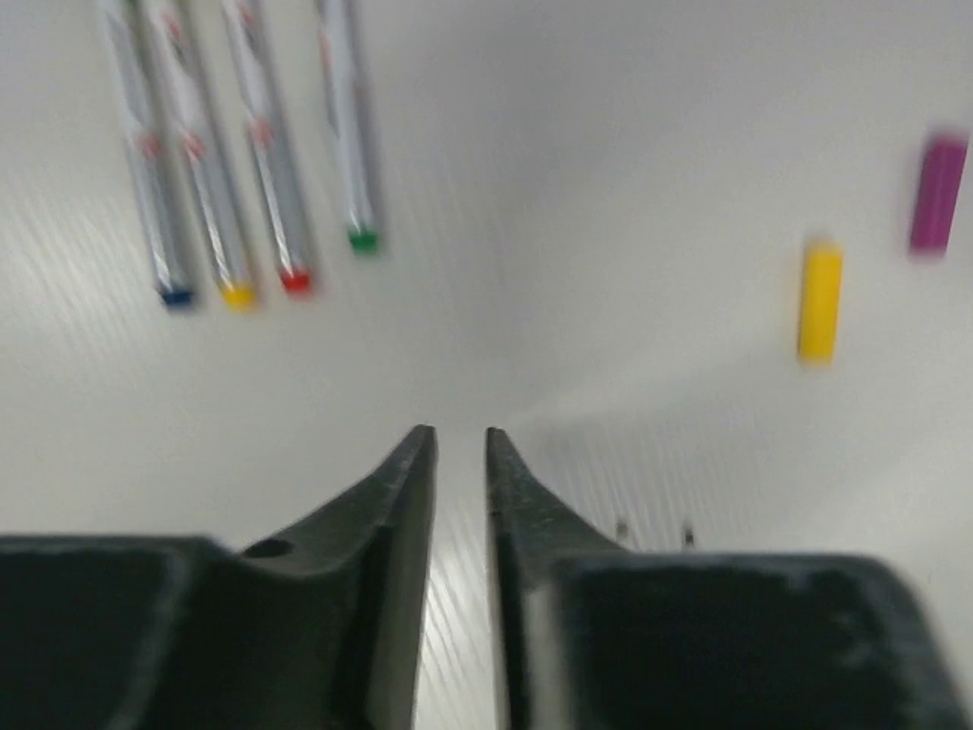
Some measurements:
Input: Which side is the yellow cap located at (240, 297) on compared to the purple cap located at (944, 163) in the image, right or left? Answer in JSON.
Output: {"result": "left"}
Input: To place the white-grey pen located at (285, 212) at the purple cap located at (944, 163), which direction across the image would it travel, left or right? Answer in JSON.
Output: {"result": "right"}
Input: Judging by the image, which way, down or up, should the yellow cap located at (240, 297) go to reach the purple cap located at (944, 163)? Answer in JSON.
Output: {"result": "up"}
